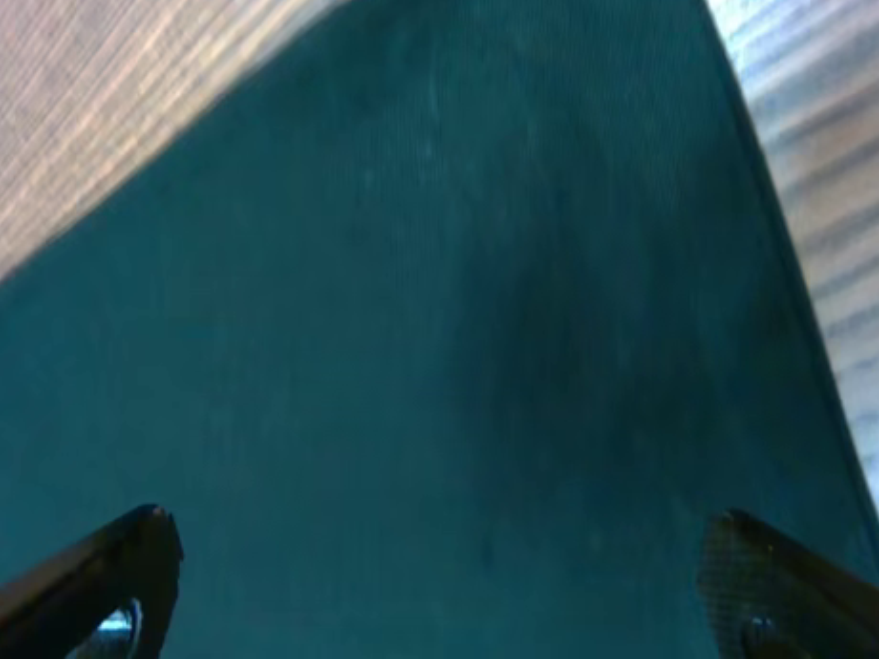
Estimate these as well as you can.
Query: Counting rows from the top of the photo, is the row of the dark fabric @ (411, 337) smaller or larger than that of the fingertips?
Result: smaller
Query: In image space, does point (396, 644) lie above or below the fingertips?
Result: below
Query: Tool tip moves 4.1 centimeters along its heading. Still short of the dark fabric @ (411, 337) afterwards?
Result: yes
